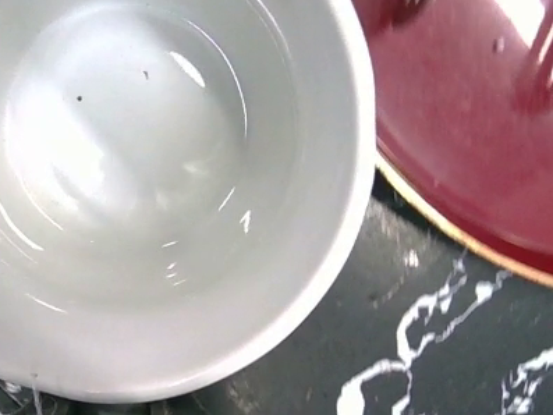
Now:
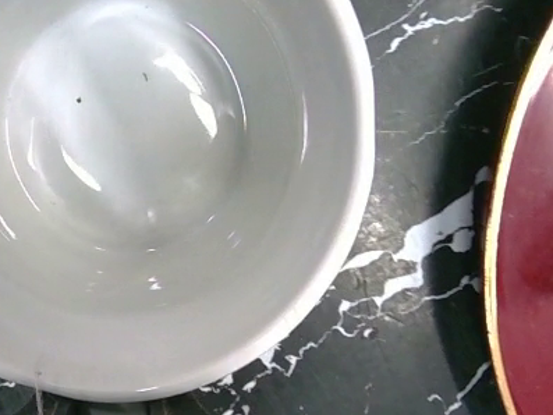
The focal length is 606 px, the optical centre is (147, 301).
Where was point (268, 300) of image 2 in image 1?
moved
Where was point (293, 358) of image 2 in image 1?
hidden
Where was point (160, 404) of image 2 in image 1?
on the gripper
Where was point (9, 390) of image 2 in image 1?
out of view
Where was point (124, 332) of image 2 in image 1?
moved
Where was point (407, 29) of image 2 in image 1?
out of view
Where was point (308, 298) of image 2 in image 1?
moved
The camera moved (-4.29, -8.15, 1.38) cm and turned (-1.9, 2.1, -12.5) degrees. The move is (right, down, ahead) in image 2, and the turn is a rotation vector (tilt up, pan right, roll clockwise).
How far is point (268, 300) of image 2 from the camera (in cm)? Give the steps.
In image 1: it moved, so can't triangulate
Depth ≈ 10.8 cm
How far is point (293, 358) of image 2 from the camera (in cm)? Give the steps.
In image 1: hidden, so can't triangulate
Depth ≈ 22.0 cm
